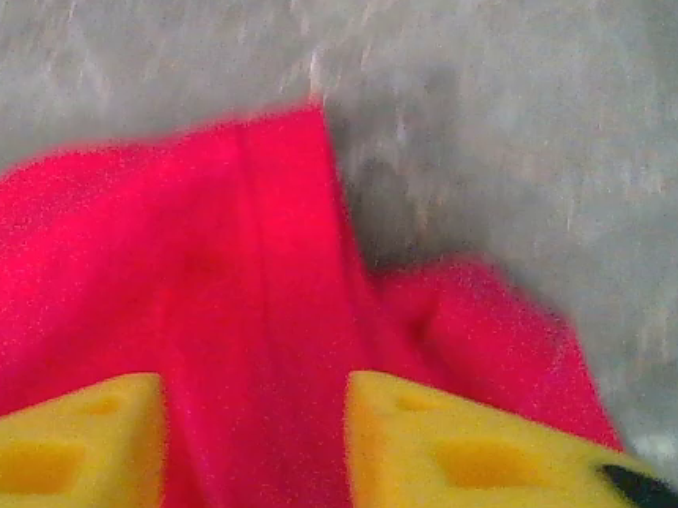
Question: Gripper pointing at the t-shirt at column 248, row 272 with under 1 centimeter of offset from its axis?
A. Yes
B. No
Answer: B. No

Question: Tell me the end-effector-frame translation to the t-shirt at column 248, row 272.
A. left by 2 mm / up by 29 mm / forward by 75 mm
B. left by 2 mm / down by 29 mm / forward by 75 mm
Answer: B. left by 2 mm / down by 29 mm / forward by 75 mm

